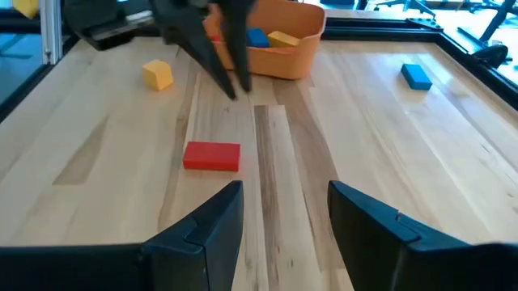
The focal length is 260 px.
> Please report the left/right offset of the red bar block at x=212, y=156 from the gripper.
Left 68 mm
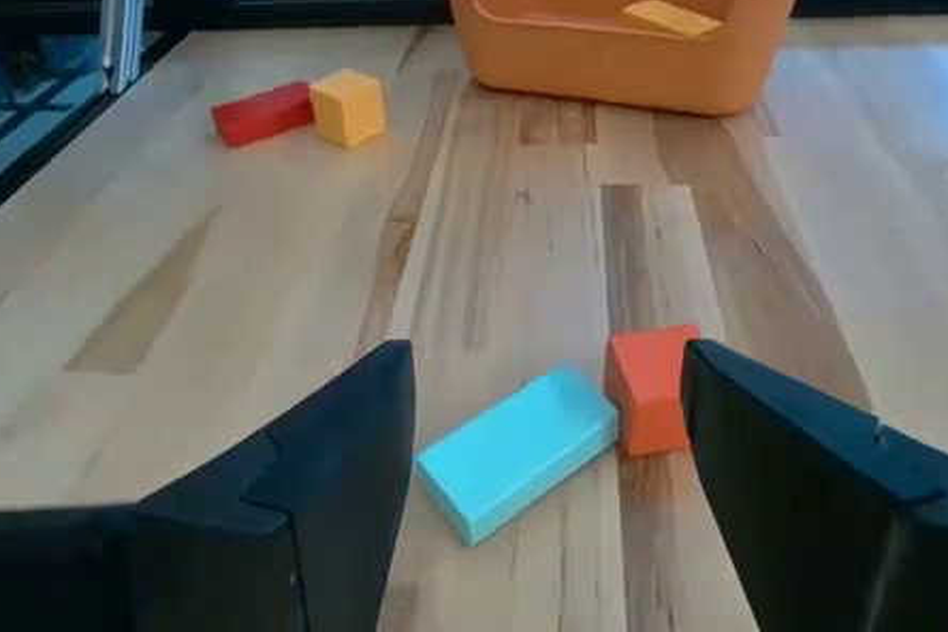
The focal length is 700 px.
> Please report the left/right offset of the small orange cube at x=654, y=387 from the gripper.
Right 39 mm
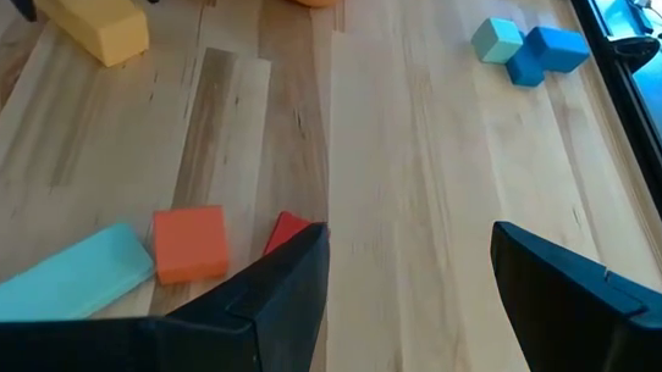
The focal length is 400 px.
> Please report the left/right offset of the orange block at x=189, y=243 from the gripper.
Left 97 mm
